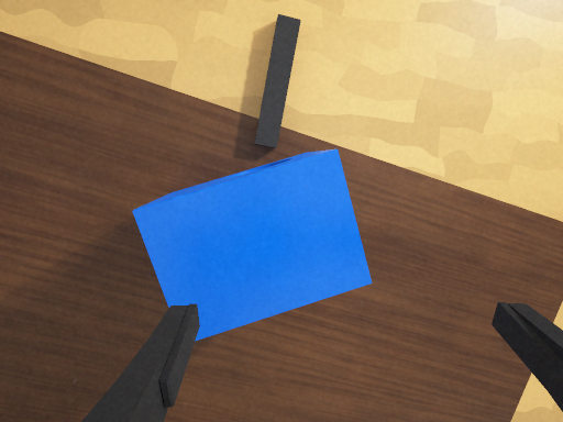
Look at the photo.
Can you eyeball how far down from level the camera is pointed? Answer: 79°.
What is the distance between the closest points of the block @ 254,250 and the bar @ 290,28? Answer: 0.3 inches.
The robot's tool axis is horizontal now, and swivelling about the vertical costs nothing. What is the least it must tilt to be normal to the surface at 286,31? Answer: 90°.
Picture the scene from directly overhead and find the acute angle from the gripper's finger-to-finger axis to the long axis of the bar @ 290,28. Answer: 79°.
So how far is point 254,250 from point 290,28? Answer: 4.6 inches.
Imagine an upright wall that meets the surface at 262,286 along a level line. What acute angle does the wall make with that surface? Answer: 90°.
